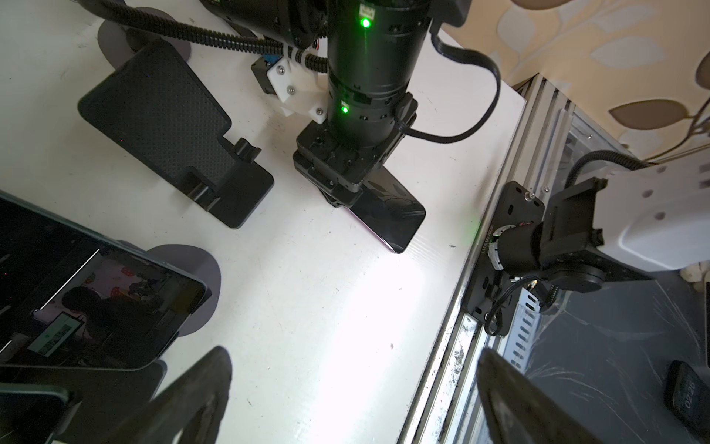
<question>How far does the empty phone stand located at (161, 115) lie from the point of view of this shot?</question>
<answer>172 mm</answer>
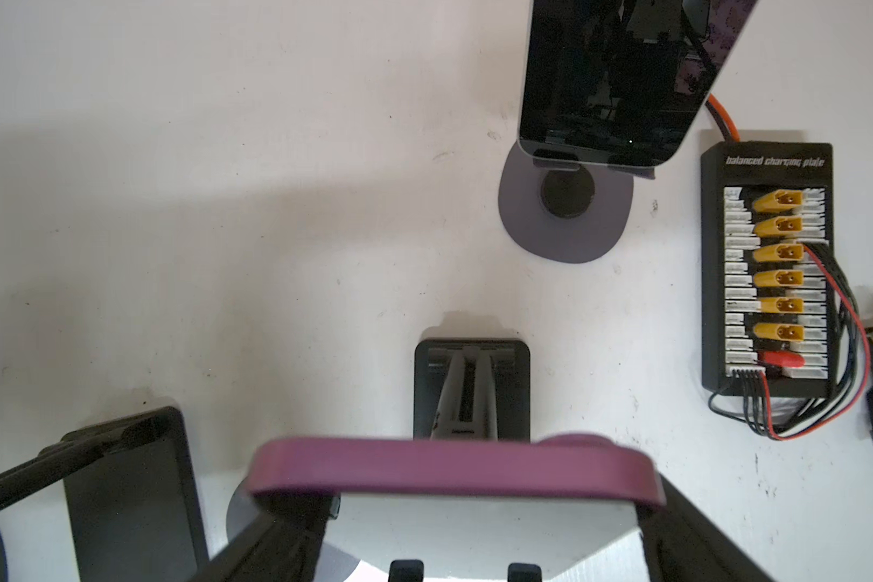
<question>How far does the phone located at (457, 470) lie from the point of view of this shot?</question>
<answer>56 mm</answer>
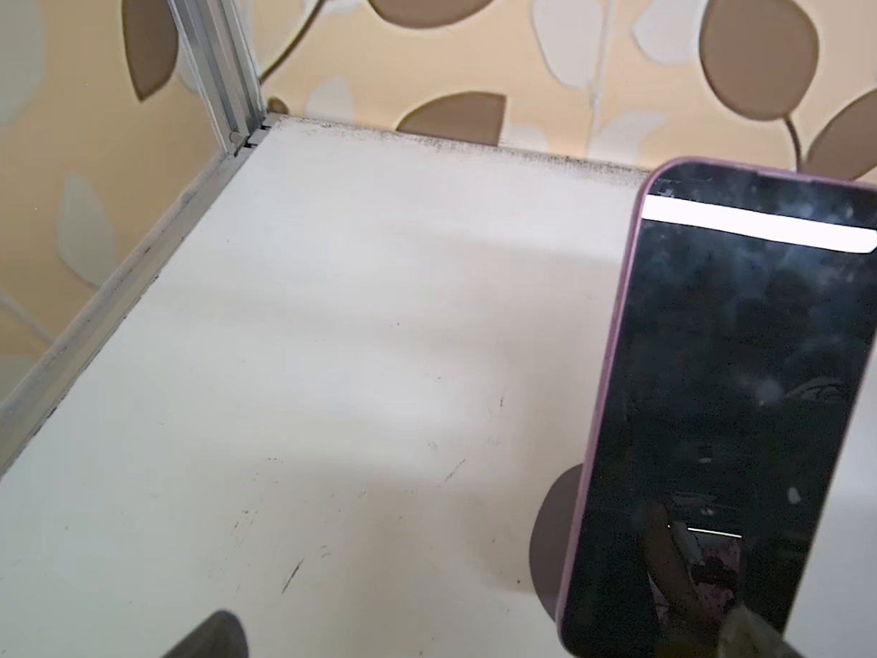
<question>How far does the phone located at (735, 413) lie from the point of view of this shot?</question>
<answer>138 mm</answer>
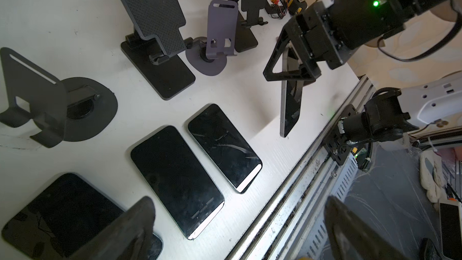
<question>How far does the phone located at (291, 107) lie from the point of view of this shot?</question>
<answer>262 mm</answer>
